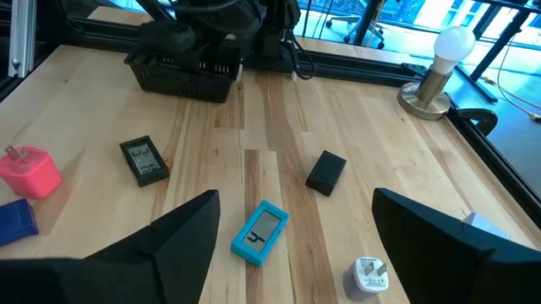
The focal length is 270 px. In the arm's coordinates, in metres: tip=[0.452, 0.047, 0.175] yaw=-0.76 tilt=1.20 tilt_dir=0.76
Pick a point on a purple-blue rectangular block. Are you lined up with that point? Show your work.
Purple-blue rectangular block: at (18, 220)
Where the gripper would land if lowered vertically: below the image
Gap right in the image ≈ -0.222 m
Gap up in the image ≈ 0.068 m
Image right, in the arm's axes = (cos(yaw), sin(yaw)) = (cos(-0.76), sin(-0.76)) = (0.725, -0.689)
Image up, in the arm's axes = (-sin(yaw), cos(yaw)) = (0.689, 0.725)
Move = gap right × image right + gap up × image up = -0.222 × (0.725, -0.689) + 0.068 × (0.689, 0.725) = (-0.114, 0.202) m
Goal = tip + move = (0.452, 0.047) + (-0.114, 0.202) = (0.338, 0.249) m
Distance to move = √((-0.114)² + 0.202²) = 0.232 m
Lined up (within 0.02 m)? 0.232 ≥ 0.02, so no
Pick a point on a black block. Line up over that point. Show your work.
Black block: at (322, 181)
Where the gripper would land if lowered vertically: below the image
Gap right in the image ≈ 0.071 m
Gap up in the image ≈ 0.162 m
Image right, in the arm's axes = (cos(yaw), sin(yaw)) = (cos(-0.76), sin(-0.76)) = (0.725, -0.689)
Image up, in the arm's axes = (-sin(yaw), cos(yaw)) = (0.689, 0.725)
Move = gap right × image right + gap up × image up = 0.071 × (0.725, -0.689) + 0.162 × (0.689, 0.725) = (0.163, 0.069) m
Goal = tip + move = (0.452, 0.047) + (0.163, 0.069) = (0.615, 0.116) m
Distance to move = √(0.163² + 0.069²) = 0.177 m
Already lined up (within 0.02 m)? 0.177 ≥ 0.02, so no
